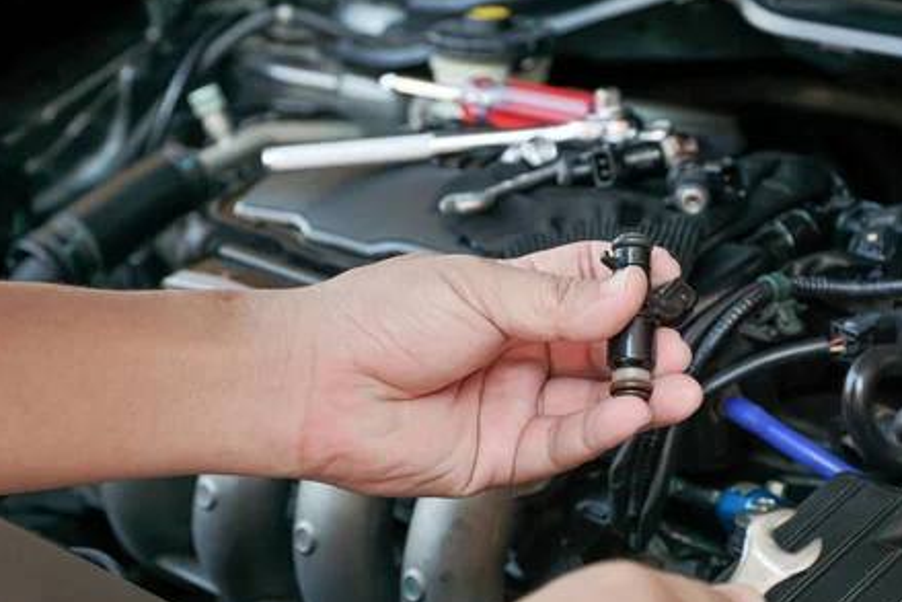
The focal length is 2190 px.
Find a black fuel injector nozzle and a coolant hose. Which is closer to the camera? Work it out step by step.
Black fuel injector nozzle: pixel (646, 323), depth ~ 91.6 cm
Coolant hose: pixel (111, 218), depth ~ 130.2 cm
Compare the depths: 91.6 < 130.2
Closer: black fuel injector nozzle
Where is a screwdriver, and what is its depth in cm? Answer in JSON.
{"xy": [502, 101], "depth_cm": 121.7}
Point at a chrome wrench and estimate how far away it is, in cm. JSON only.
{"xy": [436, 146], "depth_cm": 118.3}
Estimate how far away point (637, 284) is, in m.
0.905
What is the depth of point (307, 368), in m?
0.946
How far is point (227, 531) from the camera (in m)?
1.096
